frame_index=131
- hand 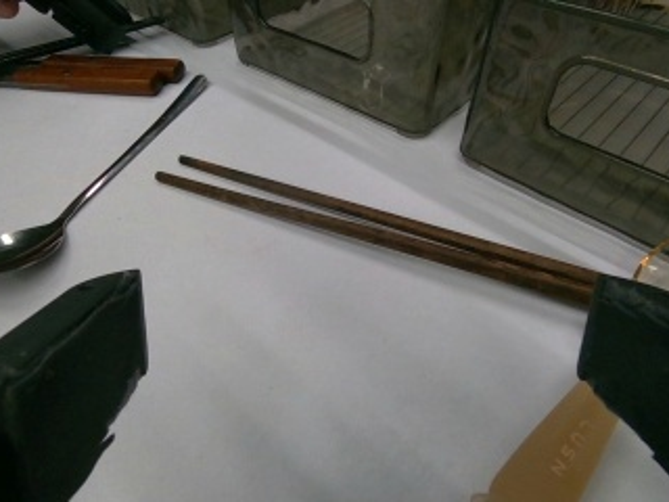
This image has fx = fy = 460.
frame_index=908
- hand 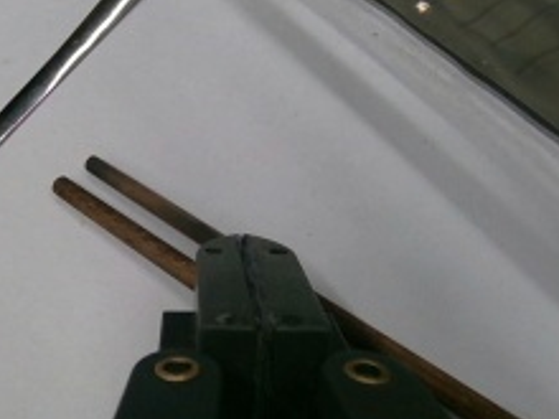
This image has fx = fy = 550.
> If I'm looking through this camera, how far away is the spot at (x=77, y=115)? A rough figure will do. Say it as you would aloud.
fourteen centimetres
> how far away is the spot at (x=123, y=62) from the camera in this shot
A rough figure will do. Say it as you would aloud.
fifteen centimetres
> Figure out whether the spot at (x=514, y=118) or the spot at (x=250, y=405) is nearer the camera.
the spot at (x=250, y=405)
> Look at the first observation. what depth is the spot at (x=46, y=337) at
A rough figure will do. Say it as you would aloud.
six centimetres
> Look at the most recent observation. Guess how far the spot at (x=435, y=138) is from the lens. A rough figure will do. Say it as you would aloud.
fourteen centimetres
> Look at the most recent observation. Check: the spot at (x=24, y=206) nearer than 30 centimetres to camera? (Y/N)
Y
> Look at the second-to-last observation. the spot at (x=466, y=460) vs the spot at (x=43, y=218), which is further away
the spot at (x=43, y=218)
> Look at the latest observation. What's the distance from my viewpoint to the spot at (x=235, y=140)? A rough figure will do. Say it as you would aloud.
fourteen centimetres
